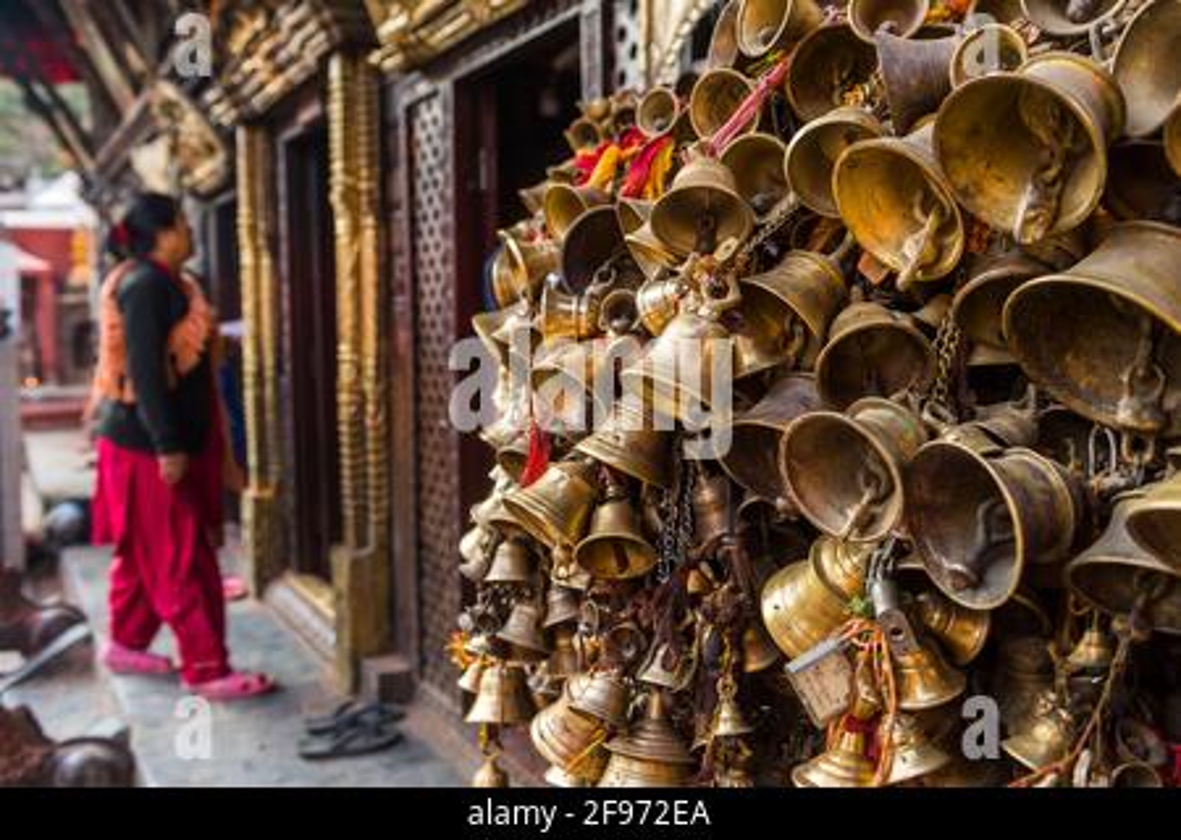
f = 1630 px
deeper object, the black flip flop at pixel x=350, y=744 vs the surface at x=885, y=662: the black flip flop at pixel x=350, y=744
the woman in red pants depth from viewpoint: 4.5 meters
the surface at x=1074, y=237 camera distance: 2.4 meters
